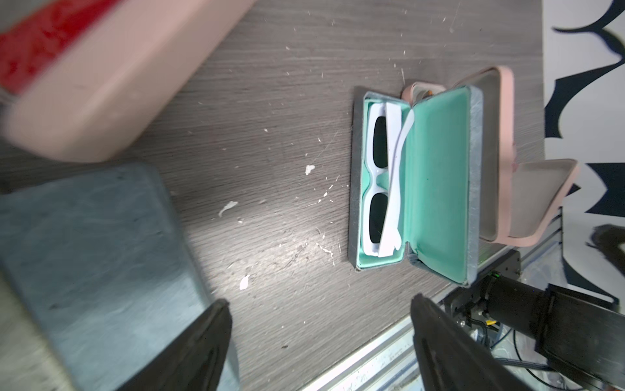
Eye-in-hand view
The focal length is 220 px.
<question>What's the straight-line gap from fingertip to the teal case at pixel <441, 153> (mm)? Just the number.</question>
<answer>180</answer>
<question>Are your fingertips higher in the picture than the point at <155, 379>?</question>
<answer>yes</answer>
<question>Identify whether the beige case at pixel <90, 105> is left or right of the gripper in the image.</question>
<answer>left</answer>
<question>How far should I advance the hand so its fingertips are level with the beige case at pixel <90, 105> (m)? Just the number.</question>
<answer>0.016</answer>
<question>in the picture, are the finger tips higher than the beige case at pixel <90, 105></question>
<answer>no</answer>
